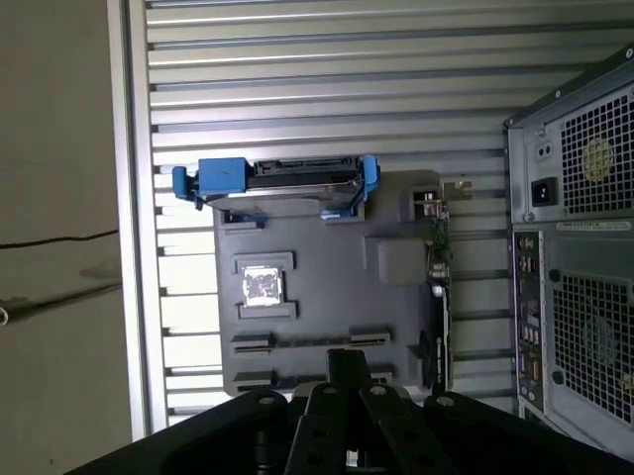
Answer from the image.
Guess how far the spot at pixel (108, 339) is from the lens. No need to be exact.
120cm
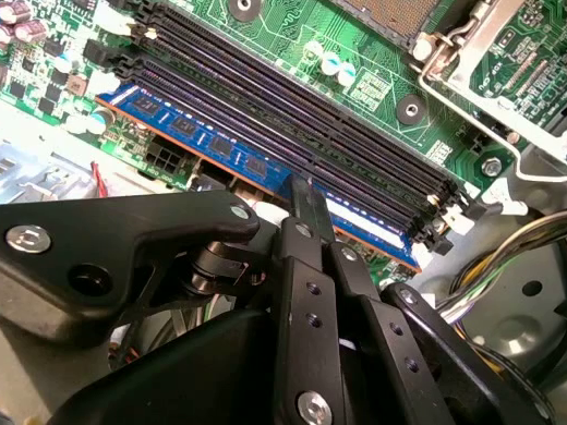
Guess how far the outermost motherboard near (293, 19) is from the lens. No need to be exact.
16cm
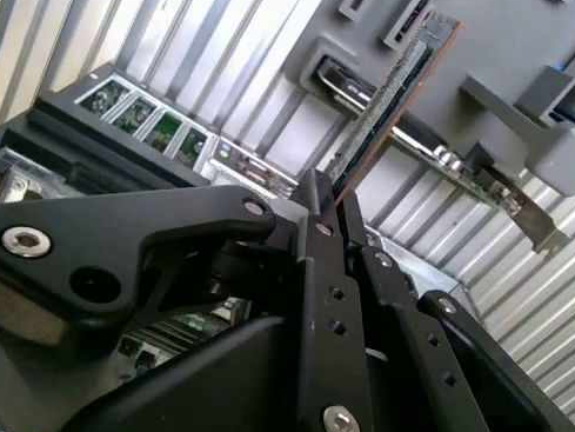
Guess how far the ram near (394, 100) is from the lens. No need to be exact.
13cm
